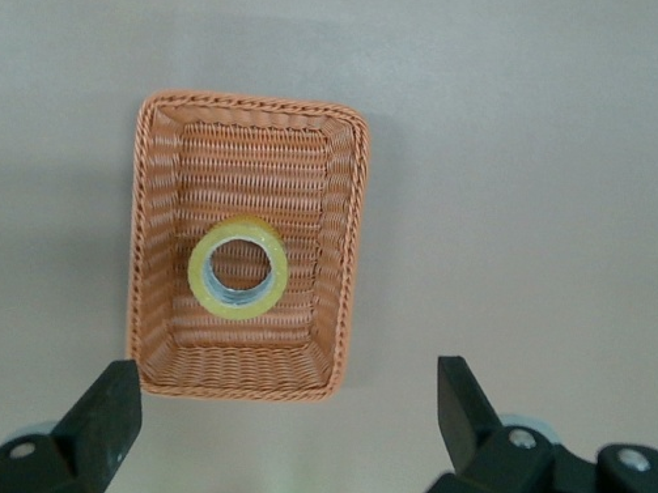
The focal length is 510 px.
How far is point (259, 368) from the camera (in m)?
0.60
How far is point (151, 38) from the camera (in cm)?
56.6
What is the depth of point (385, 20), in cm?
58.0
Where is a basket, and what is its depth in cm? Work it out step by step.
Pixel: (219, 154)
Edge pixels: (237, 397), (254, 97)
Span in pixels = sqrt((254 - 237)^2 + (397 - 97)^2) = 300 px
Physical span: about 33.7 cm
Distance = focal length * physical span / span in pixels = 510 * 33.7 / 300 = 57.3 cm
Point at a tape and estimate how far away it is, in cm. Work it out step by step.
Pixel: (230, 304)
Edge pixels: (190, 285), (284, 253)
Span in pixels = sqrt((284 - 190)^2 + (285 - 253)^2) = 99 px
Physical span: about 11.0 cm
Distance = focal length * physical span / span in pixels = 510 * 11.0 / 99 = 56.7 cm
